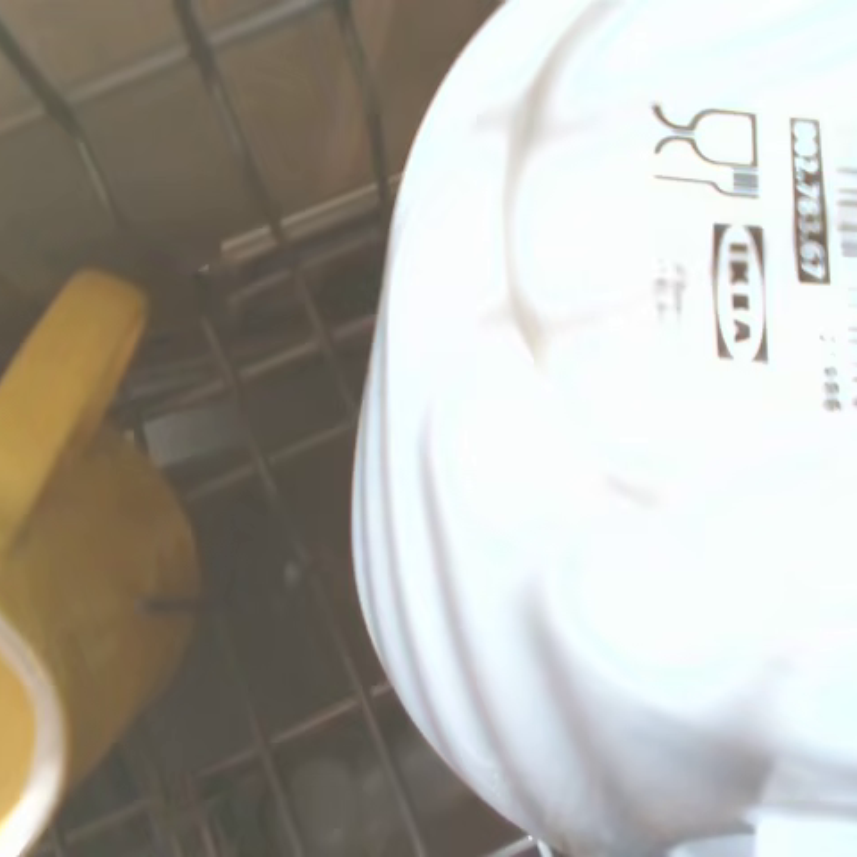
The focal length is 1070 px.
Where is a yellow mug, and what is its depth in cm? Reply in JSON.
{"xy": [15, 607], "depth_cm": 22.1}
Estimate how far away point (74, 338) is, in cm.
26.9
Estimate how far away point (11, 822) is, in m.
0.220
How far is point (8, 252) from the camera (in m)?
0.276
